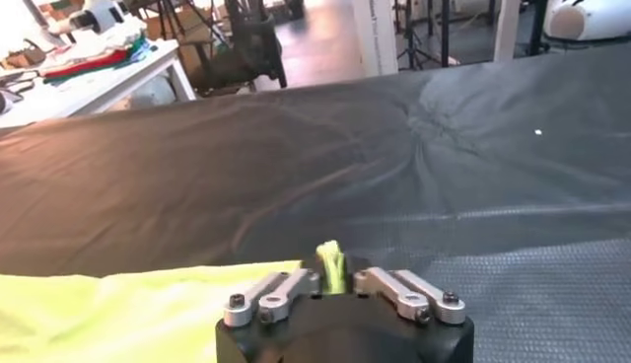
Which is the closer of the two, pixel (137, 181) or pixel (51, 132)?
Pixel (137, 181)
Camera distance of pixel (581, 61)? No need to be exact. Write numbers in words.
Three hundred eighty-three millimetres
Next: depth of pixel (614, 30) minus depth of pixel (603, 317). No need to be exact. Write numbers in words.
One thousand seven hundred thirty-two millimetres
